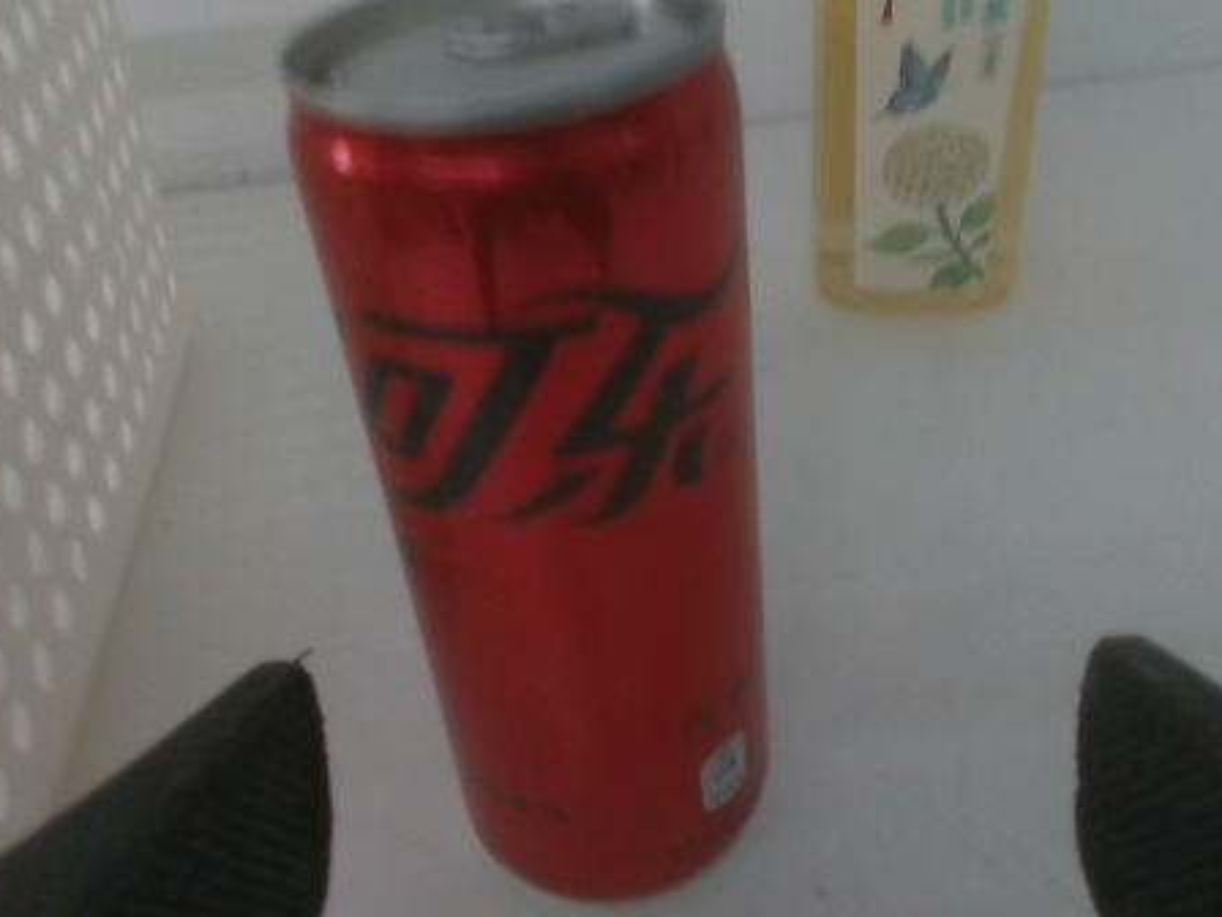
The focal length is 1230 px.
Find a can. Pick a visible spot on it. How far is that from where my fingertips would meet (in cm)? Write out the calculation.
Where the fingertips would meet: at (697, 748), depth ~ 11.9 cm
Can: at (514, 121), depth ~ 12.8 cm
Forward = object depth - fingertip depth = 12.8 - 11.9 = 0.9 cm
Right of the fingertips ~ -1.9 cm
Down from the fingertips ~ -6.3 cm
Straight-line distance = sqrt(forward**2 + right**2 + down**2) = sqrt(0.9**2 + (-1.9)**2 + (-6.3)**2) = 6.6 cm
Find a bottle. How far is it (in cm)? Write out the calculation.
Position in the image: (934, 4)
Edge pixels: (816, 122), (1032, 122)
Apparent size = 1032 - 816 = 216 px
Real size ~ 5.6 cm
Depth = focal length * real size / apparent size = 1230 * 5.6 / 216 = 31.9 cm
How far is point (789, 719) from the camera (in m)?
0.25
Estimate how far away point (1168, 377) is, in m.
0.34
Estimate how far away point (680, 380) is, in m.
0.15
